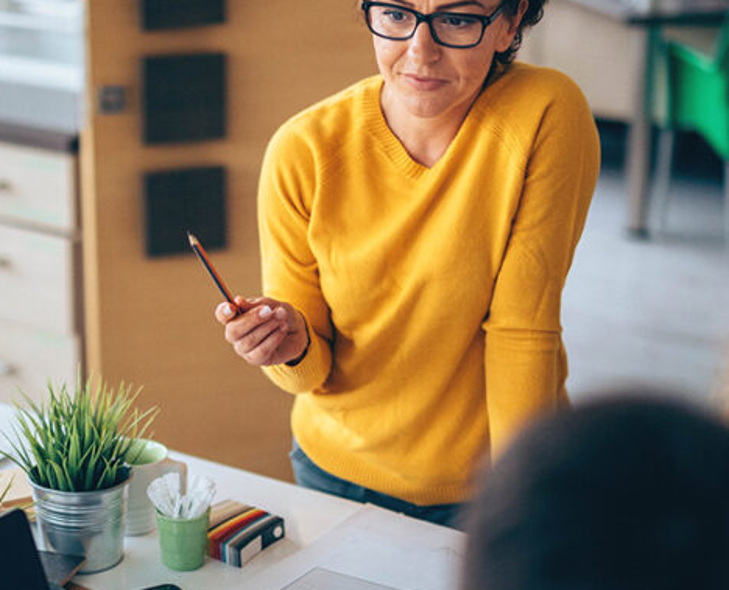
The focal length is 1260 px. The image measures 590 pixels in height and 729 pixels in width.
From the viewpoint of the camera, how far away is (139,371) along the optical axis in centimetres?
263

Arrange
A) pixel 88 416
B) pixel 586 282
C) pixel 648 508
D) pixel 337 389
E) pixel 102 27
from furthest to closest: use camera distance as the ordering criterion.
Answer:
pixel 586 282 → pixel 102 27 → pixel 337 389 → pixel 88 416 → pixel 648 508

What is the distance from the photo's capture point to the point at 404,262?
59.6 inches

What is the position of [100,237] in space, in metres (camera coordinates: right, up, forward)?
(-0.53, 0.12, 2.54)

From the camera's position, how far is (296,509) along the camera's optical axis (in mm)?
1502

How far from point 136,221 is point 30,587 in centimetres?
160

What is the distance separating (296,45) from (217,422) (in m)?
0.82

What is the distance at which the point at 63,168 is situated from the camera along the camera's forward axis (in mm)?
2740

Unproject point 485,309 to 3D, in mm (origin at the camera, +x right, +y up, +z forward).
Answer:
(143, -17, 1493)

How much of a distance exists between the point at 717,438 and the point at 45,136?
240 cm

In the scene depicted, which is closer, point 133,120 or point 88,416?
point 88,416

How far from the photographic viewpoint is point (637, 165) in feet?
15.6

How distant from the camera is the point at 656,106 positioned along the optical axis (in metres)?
4.86

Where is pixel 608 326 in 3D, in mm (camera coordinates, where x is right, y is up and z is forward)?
(774, -99, 3996)

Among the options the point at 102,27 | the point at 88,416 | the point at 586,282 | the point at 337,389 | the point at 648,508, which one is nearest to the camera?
the point at 648,508

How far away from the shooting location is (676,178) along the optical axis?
5.72m

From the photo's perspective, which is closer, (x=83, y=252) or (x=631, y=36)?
(x=83, y=252)

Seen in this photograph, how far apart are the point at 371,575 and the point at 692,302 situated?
3.07m

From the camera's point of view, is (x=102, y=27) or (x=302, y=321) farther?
(x=102, y=27)

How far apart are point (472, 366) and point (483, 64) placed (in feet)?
1.19

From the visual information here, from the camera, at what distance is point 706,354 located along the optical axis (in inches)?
149

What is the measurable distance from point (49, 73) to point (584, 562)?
2565 millimetres

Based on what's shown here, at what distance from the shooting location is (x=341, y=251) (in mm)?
1523
